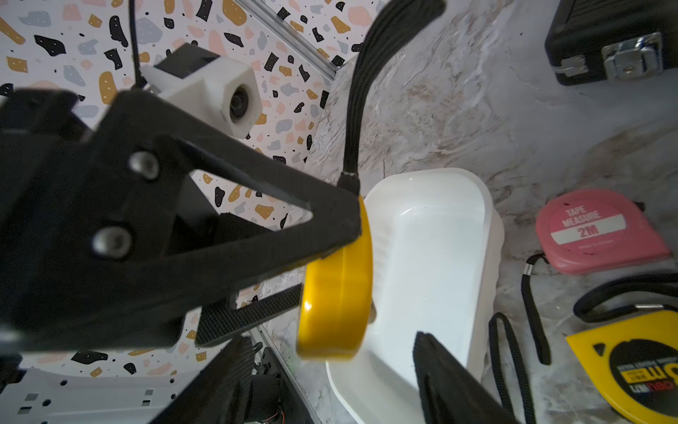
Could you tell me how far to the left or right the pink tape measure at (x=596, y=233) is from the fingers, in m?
Best guess: 0.194 metres right.
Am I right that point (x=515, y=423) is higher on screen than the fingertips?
No.
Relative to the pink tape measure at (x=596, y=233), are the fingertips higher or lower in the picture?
The fingertips are lower in the picture.
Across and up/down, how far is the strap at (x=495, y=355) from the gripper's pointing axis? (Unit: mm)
It's 138 millimetres right and 107 millimetres down.
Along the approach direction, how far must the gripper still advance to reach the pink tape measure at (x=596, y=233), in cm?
About 9.0 centimetres, forward only.
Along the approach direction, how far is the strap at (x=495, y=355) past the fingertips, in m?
Close to 0.069 metres.
